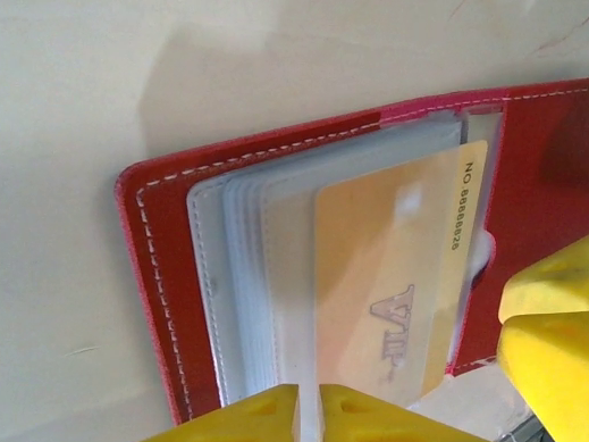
Input: So how far away from us is the surface at (24, 263) in this picture? Roughly is fine.
Output: Approximately 71 millimeters
Input: From the camera, how far is the surface at (344, 24)? Roughly is fine.
Output: Approximately 87 millimeters
Input: How far away from the viewer does the surface at (306, 257) sit? Roughly is fine.
Output: Approximately 89 millimeters
Input: Is the surface at (526, 436) farther from the camera than the surface at (32, 425), or is it the other way around?
Output: The surface at (526, 436)
